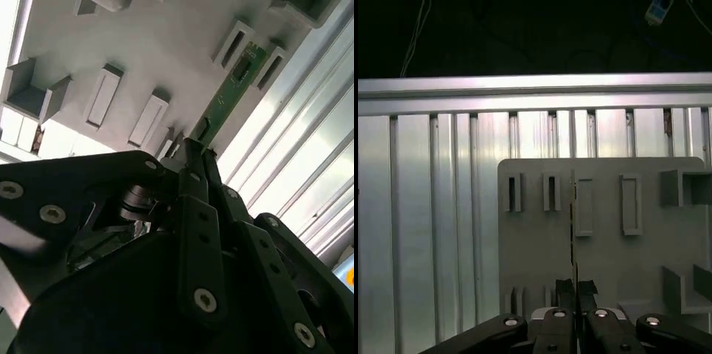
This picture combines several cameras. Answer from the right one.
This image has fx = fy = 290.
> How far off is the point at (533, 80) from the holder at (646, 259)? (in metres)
0.213m.
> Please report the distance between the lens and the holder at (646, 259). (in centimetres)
28.0cm.
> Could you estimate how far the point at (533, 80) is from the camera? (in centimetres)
29.9cm.
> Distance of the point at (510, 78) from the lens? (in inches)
11.8in.
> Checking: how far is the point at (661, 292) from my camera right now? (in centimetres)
27.8cm.
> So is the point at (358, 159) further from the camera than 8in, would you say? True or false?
True.
